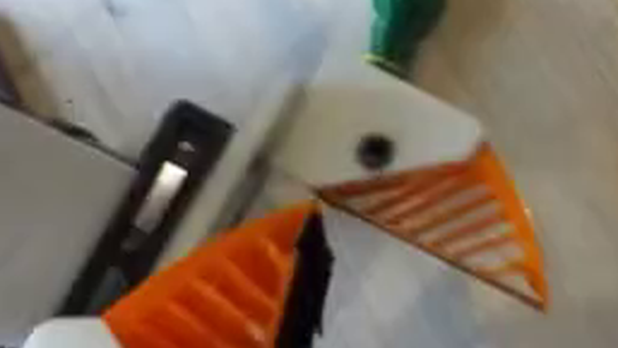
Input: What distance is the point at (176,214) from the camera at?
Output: The point at (176,214) sits about 9.5 in away.
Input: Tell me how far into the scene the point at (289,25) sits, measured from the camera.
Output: Roughly 18.8 in from the viewpoint.
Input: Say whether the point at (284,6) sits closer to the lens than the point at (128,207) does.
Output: no
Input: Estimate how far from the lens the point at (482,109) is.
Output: Its depth is about 17.3 in.
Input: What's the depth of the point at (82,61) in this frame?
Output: Its depth is about 19.8 in.
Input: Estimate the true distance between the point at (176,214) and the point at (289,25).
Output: ~9.9 in
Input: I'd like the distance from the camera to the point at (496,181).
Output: I'd say 9.9 in.
